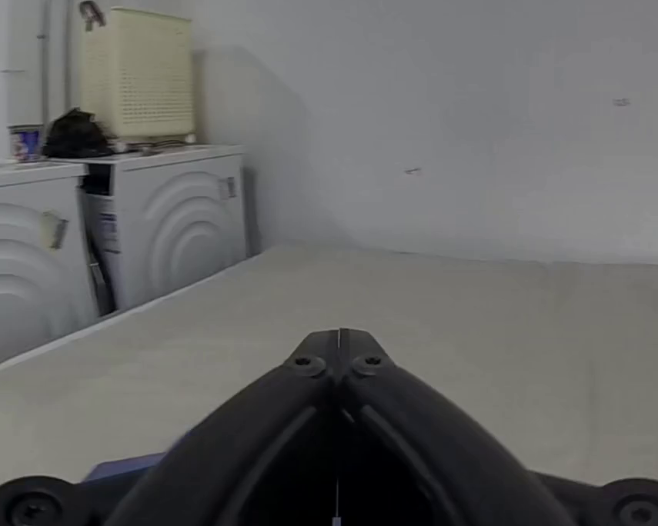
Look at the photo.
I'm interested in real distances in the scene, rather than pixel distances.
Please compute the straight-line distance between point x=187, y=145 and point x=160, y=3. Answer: Estimated: 75.9 centimetres.
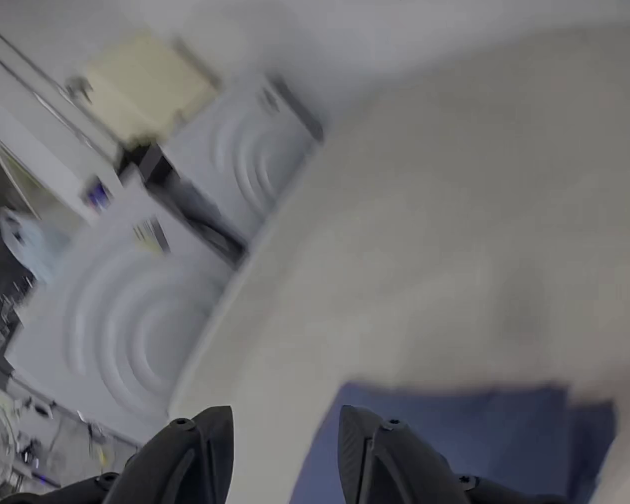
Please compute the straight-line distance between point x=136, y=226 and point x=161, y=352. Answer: Estimated: 33.2 centimetres.
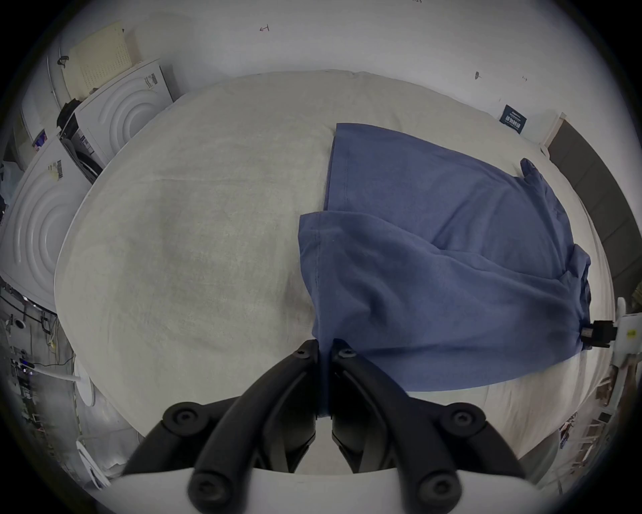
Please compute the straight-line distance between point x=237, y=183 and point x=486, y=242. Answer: Estimated: 30.7 centimetres.
